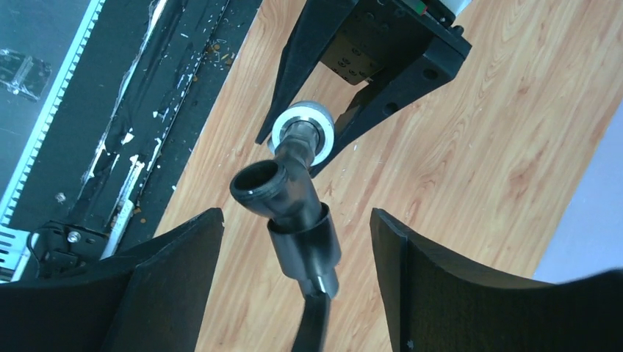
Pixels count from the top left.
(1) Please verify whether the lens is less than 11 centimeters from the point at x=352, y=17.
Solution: No
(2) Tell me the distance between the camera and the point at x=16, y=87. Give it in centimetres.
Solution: 35.0
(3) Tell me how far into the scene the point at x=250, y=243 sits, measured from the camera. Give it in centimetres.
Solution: 46.2
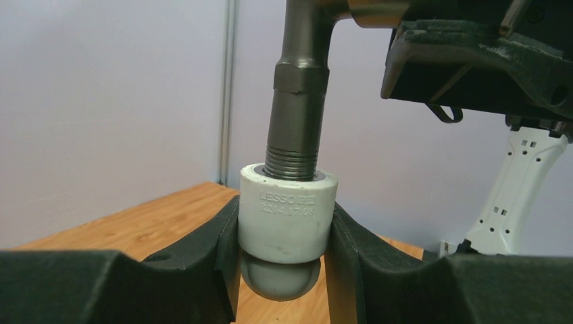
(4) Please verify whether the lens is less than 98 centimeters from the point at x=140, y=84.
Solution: Yes
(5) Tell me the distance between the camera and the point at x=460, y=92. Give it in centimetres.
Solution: 13.7
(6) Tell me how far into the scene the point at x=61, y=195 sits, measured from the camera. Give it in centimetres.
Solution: 61.2
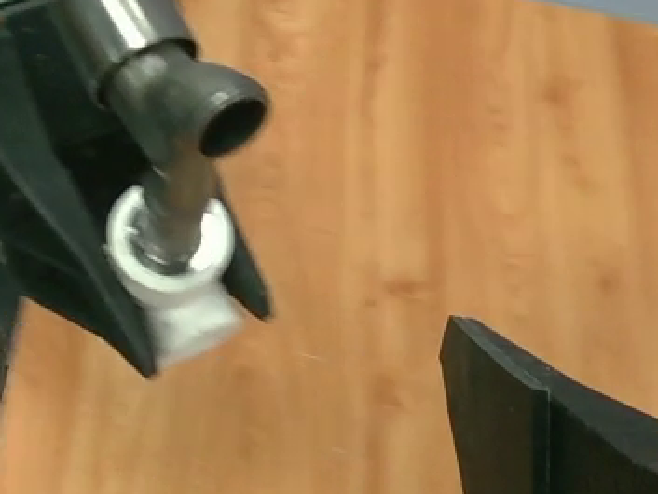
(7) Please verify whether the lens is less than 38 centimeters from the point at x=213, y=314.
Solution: Yes
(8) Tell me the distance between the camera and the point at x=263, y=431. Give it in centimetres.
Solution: 57.1
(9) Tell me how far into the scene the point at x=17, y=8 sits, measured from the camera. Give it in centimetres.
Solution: 26.3
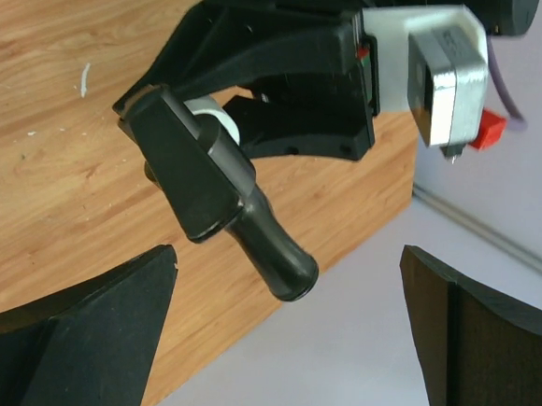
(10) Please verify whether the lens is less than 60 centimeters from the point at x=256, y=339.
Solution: No
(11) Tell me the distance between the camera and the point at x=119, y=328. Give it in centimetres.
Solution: 10.8
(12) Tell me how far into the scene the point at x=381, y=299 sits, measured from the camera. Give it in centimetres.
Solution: 84.0
